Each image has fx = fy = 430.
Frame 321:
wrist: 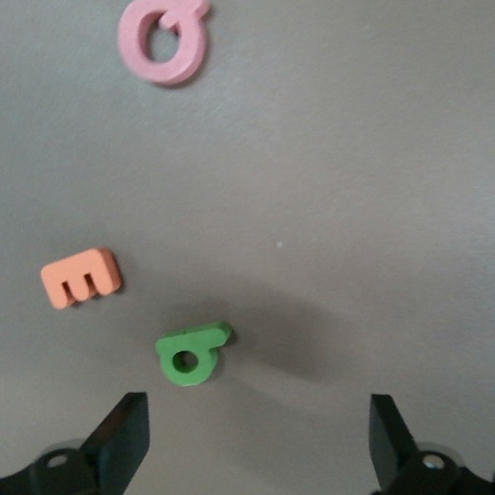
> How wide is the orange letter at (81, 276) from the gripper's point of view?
2.1 cm
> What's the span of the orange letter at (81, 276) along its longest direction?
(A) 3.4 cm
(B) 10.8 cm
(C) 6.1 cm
A
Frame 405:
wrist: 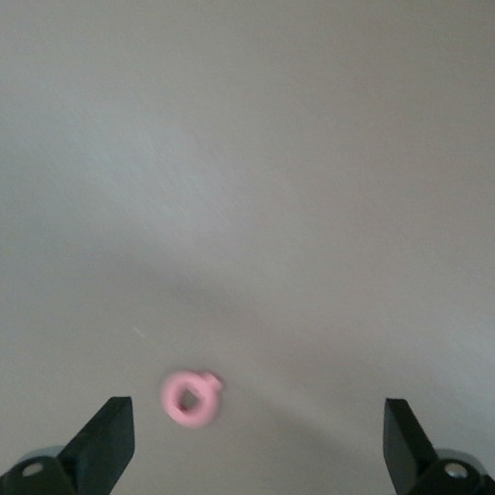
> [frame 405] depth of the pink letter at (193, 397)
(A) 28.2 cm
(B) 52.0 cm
A
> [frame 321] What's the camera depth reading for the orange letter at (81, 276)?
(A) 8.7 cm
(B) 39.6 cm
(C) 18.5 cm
C
